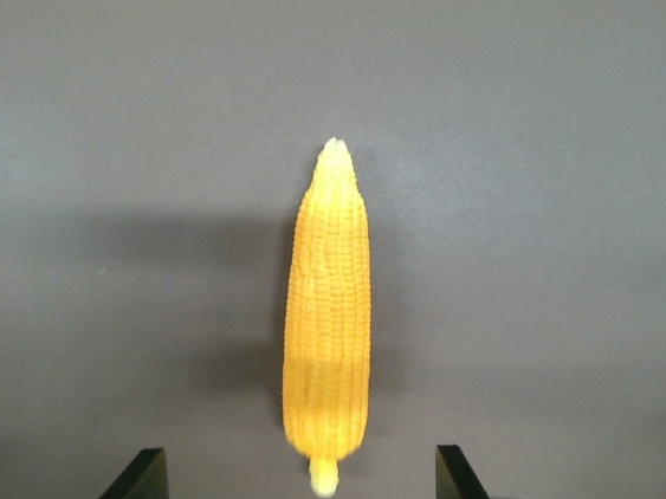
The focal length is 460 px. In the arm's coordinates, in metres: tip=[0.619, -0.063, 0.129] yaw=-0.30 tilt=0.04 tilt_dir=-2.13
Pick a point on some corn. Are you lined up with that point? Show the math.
Corn: pixel (327, 343)
Going straight down, the gripper lands at: (312, 376)
Gap right in the picture ≈ 0.008 m
Gap up in the picture ≈ 0.018 m
Picture right, in the arm's axes = (cos(yaw), sin(yaw)) = (cos(-0.30), sin(-0.30)) = (0.955, -0.296)
Picture up, in the arm's axes = (-sin(yaw), cos(yaw)) = (0.296, 0.955)
Move = gap right × picture right + gap up × picture up = 0.008 × (0.955, -0.296) + 0.018 × (0.296, 0.955) = (0.013, 0.015) m
New position = tip + move = (0.619, -0.063) + (0.013, 0.015) = (0.632, -0.048) m
Length of the move = √(0.013² + 0.015²) = 0.01985 m
Lined up (within 0.02 m)? 0.01985 < 0.02, so yes
